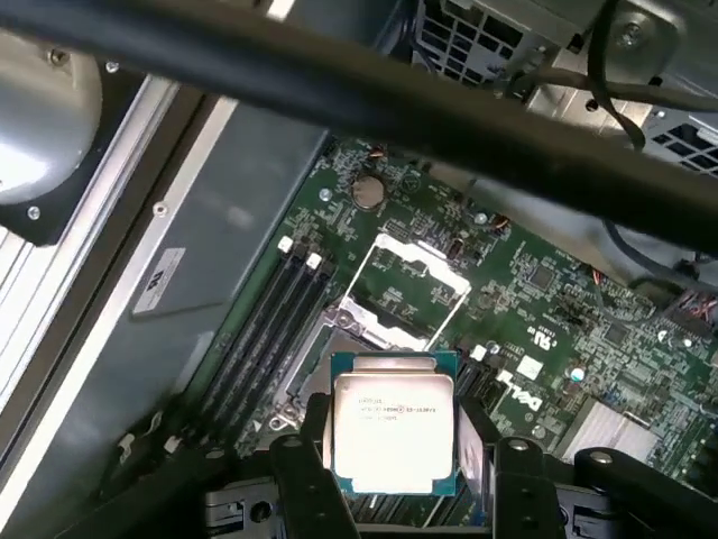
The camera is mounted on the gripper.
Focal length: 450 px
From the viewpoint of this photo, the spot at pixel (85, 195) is 32.1 cm away.
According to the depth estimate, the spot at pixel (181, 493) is 9.2 cm from the camera.
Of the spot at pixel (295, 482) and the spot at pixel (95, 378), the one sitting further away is the spot at pixel (95, 378).
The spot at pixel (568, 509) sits 10.3 cm from the camera.
